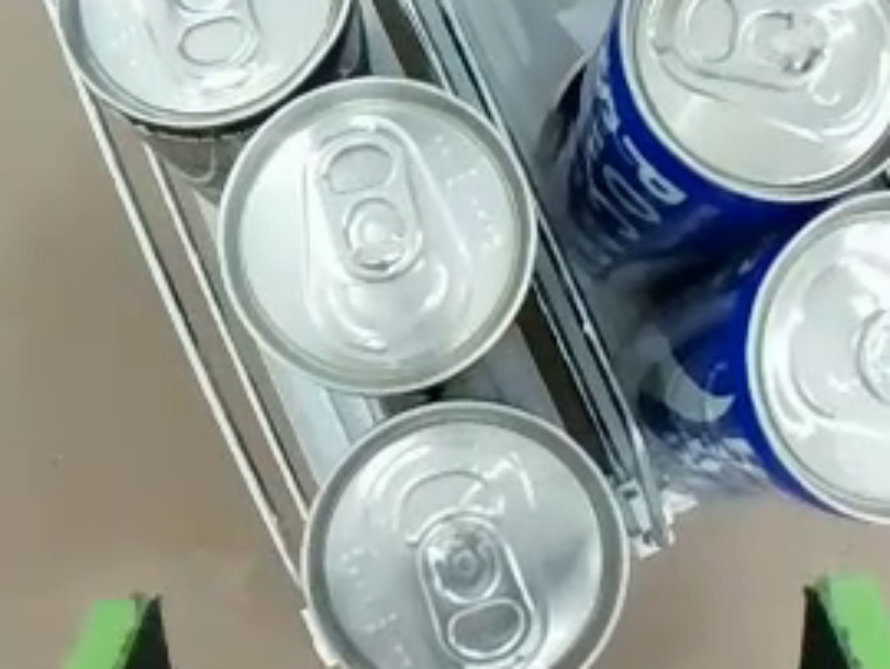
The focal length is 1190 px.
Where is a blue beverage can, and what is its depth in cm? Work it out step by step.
Location: (861, 370)
Opposite edges: (833, 511), (864, 196)
Size in the image = √((864 - 833)² + (511 - 196)²) = 317 px
Real size ≈ 4.9 cm
Distance from the camera = focal length × real size / size in the image = 1190 × 4.9 / 317 = 18.4 cm
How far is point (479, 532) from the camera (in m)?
0.185
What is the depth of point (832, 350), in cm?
17.5
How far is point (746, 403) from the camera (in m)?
0.177
